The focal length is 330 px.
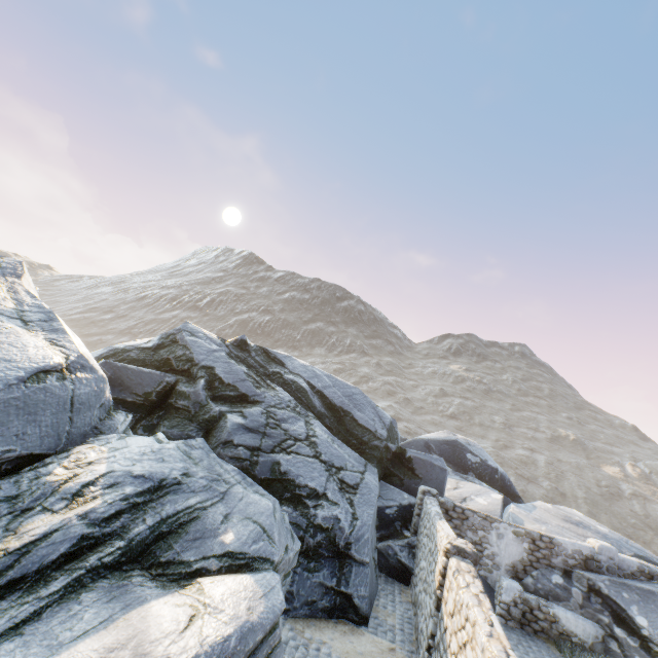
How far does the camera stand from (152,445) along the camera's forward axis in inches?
317

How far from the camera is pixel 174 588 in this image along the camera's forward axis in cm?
514

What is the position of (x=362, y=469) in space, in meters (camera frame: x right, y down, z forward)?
(1.27, 5.32, 12.47)

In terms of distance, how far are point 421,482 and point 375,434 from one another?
10.1 ft

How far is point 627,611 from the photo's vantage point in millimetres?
10531

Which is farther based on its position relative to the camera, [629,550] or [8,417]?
[629,550]

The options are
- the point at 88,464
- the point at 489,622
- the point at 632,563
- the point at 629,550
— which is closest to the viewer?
the point at 489,622

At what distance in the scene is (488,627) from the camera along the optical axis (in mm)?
4922

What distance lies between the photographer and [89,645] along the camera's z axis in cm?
395

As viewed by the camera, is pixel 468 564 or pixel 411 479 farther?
pixel 411 479

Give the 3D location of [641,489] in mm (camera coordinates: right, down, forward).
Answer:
(45199, 23307, 47656)

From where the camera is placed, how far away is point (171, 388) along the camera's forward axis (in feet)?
42.3

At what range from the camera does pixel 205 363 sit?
13.6 metres

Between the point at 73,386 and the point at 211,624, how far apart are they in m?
6.17

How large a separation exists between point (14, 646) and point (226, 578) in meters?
2.59

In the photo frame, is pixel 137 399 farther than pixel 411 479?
No

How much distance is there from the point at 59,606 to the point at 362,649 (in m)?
7.06

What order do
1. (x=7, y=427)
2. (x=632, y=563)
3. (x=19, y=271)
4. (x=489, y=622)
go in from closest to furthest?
(x=489, y=622)
(x=7, y=427)
(x=19, y=271)
(x=632, y=563)

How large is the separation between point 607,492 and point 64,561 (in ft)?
194

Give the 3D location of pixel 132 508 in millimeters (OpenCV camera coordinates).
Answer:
(-3616, 3295, 6043)

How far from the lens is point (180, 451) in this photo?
8.32m

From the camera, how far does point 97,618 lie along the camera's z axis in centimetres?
434

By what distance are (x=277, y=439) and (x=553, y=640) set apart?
1104cm
